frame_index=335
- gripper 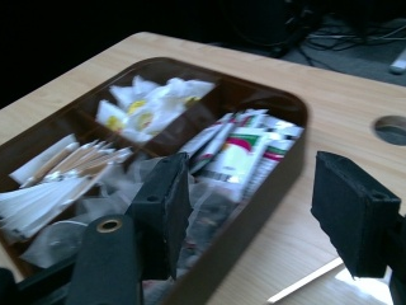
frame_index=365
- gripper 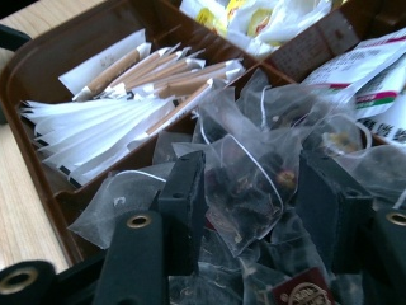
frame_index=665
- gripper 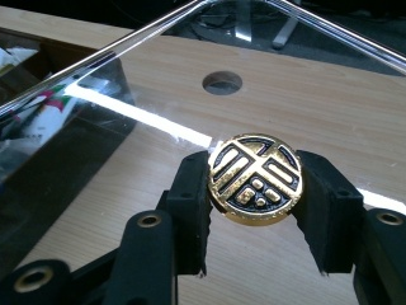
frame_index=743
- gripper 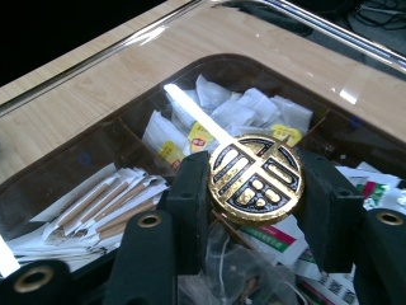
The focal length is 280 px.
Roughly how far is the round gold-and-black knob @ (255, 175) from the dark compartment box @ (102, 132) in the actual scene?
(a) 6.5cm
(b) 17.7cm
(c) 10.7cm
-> b
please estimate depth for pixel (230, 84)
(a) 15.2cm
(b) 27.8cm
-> b
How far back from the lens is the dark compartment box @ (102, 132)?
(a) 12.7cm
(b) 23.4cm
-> b
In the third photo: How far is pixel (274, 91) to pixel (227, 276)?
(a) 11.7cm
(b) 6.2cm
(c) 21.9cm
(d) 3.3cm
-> c
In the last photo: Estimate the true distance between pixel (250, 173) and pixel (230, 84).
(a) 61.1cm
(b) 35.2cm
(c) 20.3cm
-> c
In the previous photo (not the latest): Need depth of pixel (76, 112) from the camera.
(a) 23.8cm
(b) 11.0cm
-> a
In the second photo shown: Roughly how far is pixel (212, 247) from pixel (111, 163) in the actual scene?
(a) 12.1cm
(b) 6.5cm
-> b
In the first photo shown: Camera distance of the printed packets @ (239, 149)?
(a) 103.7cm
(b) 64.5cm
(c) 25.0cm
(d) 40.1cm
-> c
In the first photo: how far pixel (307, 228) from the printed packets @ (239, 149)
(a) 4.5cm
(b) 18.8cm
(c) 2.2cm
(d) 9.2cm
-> d
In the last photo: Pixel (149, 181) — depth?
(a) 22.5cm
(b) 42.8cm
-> a
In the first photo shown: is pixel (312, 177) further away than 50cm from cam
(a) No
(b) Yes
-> a
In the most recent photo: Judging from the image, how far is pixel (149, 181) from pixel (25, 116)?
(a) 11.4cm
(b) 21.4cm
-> b
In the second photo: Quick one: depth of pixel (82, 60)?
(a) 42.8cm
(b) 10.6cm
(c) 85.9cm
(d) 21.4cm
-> d
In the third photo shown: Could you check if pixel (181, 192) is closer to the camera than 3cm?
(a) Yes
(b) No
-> b
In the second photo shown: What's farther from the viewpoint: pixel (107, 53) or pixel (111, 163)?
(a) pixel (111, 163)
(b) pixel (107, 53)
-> b
